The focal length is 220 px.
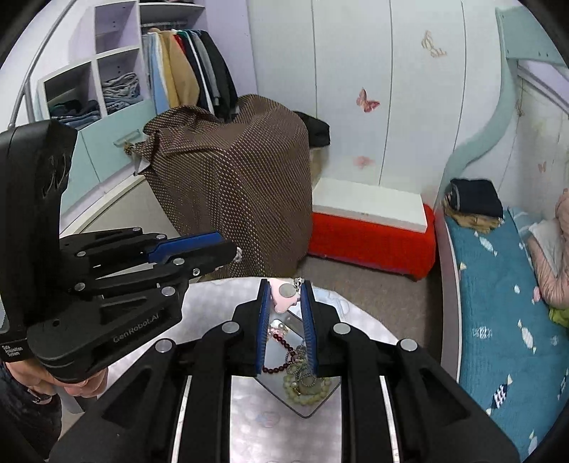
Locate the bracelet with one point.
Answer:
(281,360)

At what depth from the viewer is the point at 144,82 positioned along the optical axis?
659mm

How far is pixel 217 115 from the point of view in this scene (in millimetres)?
1012

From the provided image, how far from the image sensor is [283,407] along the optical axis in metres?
0.222

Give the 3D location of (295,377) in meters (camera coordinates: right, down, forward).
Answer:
(0.015, 0.197, 0.250)

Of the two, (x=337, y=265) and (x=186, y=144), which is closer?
(x=186, y=144)

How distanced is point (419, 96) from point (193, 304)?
123.4 cm

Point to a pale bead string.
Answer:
(302, 390)

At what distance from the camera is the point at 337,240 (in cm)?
113.3

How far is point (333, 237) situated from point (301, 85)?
33.33 inches

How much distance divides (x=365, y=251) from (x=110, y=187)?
1.249 metres

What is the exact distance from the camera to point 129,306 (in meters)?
0.076

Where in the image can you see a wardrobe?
(185, 78)

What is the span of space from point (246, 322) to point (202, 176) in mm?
635

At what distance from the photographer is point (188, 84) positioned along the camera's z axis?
766 millimetres

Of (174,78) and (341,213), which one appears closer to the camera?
(174,78)

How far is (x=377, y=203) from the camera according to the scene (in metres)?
1.068

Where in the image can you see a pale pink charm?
(283, 297)

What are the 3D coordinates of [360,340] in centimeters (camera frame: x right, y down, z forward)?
(2.7, 3.8, 6.7)

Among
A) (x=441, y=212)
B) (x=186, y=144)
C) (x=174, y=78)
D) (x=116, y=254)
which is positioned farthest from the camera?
(x=441, y=212)

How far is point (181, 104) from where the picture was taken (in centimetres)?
77.4
